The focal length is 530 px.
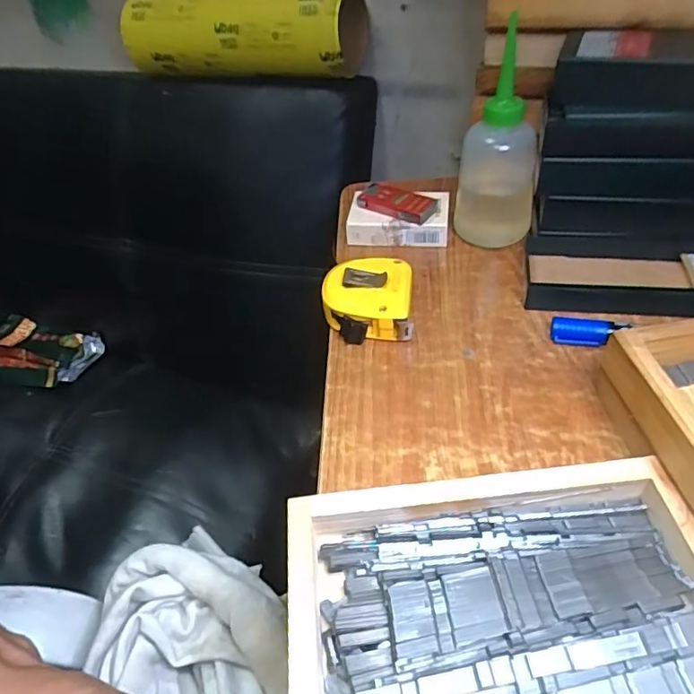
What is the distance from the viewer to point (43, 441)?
808 mm

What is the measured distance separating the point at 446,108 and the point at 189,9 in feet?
1.123

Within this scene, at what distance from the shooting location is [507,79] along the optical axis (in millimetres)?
387

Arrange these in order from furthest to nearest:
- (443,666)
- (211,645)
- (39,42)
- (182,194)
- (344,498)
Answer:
1. (39,42)
2. (182,194)
3. (211,645)
4. (344,498)
5. (443,666)

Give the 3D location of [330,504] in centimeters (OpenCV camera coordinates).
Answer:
(-0.8, 8.1, 27.3)

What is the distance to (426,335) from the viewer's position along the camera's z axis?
15.61 inches

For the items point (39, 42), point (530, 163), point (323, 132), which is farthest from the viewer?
point (39, 42)

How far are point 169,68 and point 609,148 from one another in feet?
2.006

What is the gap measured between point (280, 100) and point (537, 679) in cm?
67.0

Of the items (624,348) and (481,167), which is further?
(481,167)

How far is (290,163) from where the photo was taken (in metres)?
0.712

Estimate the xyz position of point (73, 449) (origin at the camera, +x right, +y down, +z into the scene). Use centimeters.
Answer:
(-40.2, 15.1, 78.5)

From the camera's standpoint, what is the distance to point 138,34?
74.1 cm

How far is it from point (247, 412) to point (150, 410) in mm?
156

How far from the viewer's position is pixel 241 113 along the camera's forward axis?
28.70 inches

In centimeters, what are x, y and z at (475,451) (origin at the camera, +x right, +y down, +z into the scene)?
(7.8, 6.3, 32.3)

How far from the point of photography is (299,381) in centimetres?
87.6

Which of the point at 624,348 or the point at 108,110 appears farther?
the point at 108,110

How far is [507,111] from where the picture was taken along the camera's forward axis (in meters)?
0.397

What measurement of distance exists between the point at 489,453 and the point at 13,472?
0.744m

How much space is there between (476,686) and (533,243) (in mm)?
325

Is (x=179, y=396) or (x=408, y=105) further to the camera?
(x=179, y=396)

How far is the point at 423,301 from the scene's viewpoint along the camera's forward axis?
421mm
